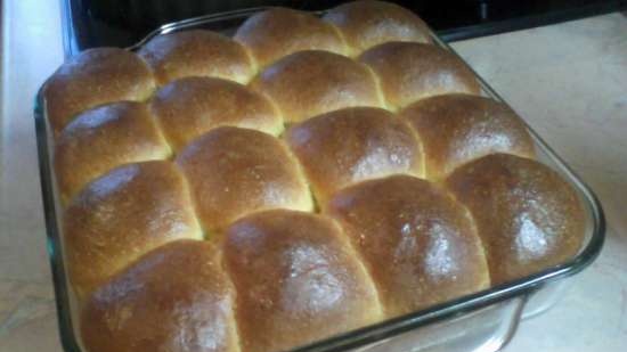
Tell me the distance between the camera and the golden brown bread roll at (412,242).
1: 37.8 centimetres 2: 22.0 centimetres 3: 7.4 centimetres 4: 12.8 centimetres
1
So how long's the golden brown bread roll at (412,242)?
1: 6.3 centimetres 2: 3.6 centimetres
1
